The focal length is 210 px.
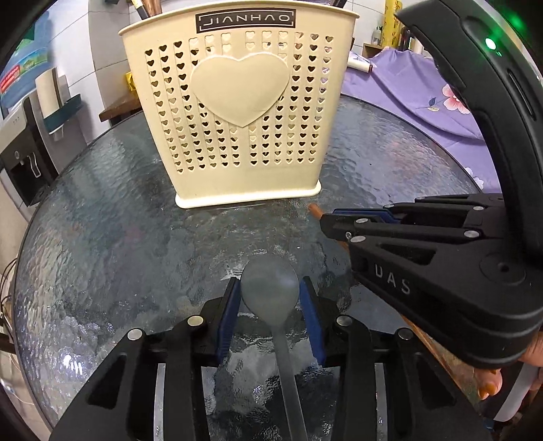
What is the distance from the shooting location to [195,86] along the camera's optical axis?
0.094 m

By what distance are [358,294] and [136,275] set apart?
0.534 feet

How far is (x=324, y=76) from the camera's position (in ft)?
0.325

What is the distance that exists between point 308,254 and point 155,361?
0.391ft

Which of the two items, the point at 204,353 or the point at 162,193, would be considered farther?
the point at 162,193

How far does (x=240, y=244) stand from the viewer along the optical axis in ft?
0.502

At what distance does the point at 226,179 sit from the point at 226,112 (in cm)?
5.8

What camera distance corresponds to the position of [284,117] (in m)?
0.123

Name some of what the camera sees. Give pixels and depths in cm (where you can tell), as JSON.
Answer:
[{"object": "purple flowered cloth", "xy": [424, 92], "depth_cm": 50.5}, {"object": "cream perforated utensil holder", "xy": [239, 108], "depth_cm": 11.2}, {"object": "water dispenser", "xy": [23, 135]}, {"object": "round glass table", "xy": [102, 238]}, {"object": "grey spoon", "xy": [271, 288]}]

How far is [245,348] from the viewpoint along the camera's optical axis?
10.7 cm

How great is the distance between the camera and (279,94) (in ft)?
0.352

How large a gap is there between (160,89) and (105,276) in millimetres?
147

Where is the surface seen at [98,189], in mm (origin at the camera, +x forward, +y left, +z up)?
(200, 227, 51)

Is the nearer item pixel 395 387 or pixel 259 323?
pixel 395 387

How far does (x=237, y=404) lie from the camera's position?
8.5cm

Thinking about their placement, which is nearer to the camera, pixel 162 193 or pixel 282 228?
pixel 282 228

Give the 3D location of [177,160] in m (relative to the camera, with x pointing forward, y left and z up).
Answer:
(0.137, 0.069, 0.050)

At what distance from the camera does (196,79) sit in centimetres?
9.1
